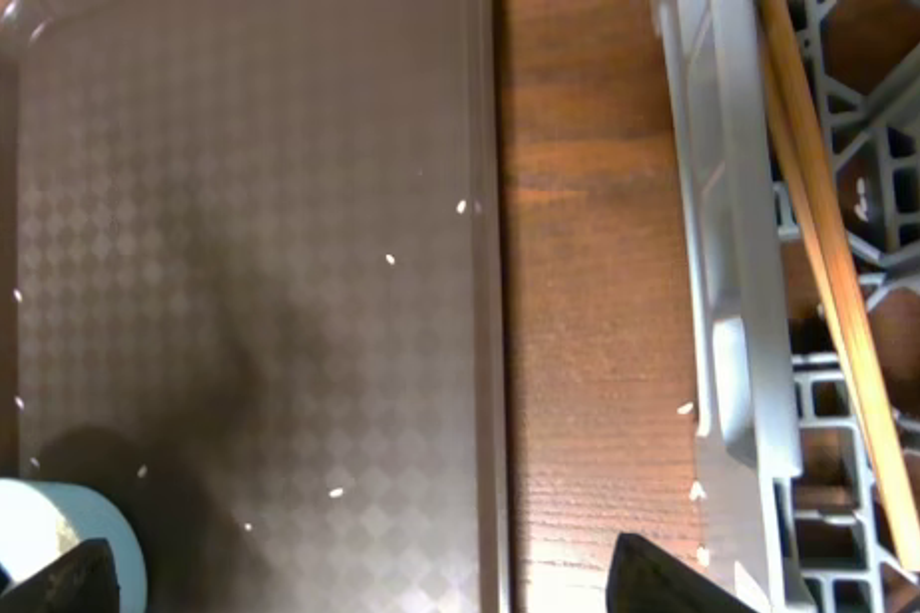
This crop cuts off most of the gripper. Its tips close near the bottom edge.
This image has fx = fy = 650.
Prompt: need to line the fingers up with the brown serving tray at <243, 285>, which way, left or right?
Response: Left.

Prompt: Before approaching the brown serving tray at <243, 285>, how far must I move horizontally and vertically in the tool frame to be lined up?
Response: Left 6.3 cm and down 3.1 cm.

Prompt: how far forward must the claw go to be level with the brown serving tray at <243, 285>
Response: 23.4 cm.

